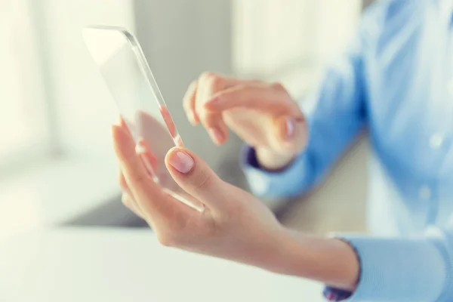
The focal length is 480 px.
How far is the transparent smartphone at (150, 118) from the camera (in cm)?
40.9
